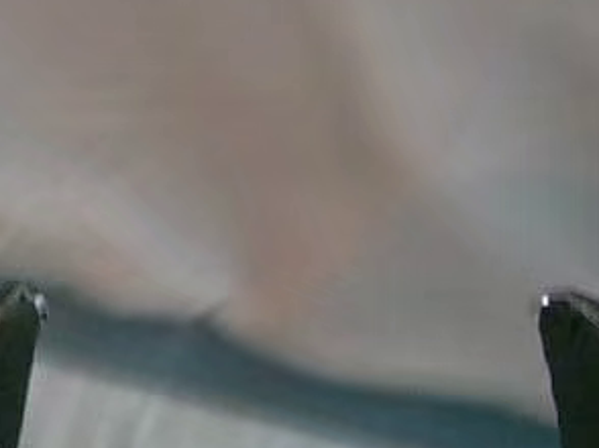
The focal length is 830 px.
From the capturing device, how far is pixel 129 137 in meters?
0.259

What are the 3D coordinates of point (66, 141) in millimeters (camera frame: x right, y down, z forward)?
(-77, -27, 267)

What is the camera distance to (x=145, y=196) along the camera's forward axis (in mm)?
285

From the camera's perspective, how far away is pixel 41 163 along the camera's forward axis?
28.2 centimetres

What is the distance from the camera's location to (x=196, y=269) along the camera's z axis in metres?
0.320

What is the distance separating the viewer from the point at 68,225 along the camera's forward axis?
315 millimetres

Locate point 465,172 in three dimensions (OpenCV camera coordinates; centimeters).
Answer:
(4.6, -1.5, 23.8)

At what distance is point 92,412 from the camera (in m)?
0.503

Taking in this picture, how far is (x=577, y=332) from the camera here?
10.2cm

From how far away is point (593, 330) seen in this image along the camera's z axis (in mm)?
97

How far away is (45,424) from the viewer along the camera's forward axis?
0.496m
